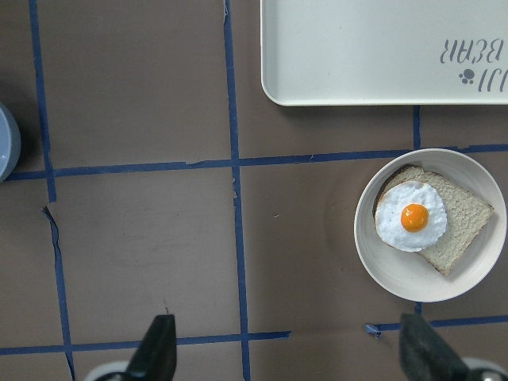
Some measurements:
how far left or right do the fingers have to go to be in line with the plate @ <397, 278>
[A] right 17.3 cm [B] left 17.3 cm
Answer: A
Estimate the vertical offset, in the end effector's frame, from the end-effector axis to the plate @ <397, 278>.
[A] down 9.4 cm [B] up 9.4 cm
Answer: A
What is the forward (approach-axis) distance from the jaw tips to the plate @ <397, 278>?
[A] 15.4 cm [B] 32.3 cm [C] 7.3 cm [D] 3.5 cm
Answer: B
